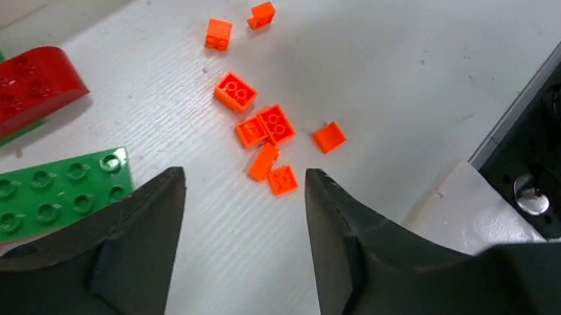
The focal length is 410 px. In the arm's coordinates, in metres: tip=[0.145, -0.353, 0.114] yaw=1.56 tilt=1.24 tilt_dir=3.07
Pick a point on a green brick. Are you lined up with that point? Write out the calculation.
Green brick: pixel (41, 199)
Spot straight below the gripper: (222, 218)
Error right in the picture ≈ -0.090 m
Error up in the picture ≈ -0.001 m
Picture right, in the arm's axes = (cos(yaw), sin(yaw)) = (cos(1.56), sin(1.56)) = (0.011, 1.000)
Picture up, in the arm's axes = (-sin(yaw), cos(yaw)) = (-1.000, 0.011)
Move = error right * picture right + error up * picture up = -0.090 * (0.011, 1.000) + (-0.001) * (-1.000, 0.011) = (0.000, -0.090) m
Target = tip + move = (0.145, -0.353) + (0.000, -0.090) = (0.145, -0.443) m
Distance to move = sqrt(0.000^2 + (-0.090)^2) = 0.090 m
Lined up (within 0.02 m)? 0.090 >= 0.02, so no
